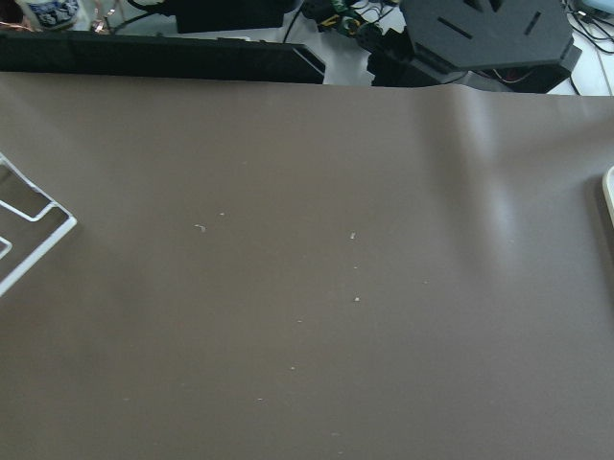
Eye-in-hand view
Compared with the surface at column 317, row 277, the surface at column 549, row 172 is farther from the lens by 8.9 centimeters.
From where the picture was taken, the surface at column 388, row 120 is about 55.6 centimeters away.
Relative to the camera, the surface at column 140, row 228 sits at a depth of 46.7 centimeters.
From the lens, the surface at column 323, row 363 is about 44.8 centimeters away.
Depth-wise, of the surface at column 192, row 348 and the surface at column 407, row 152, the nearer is the surface at column 192, row 348.
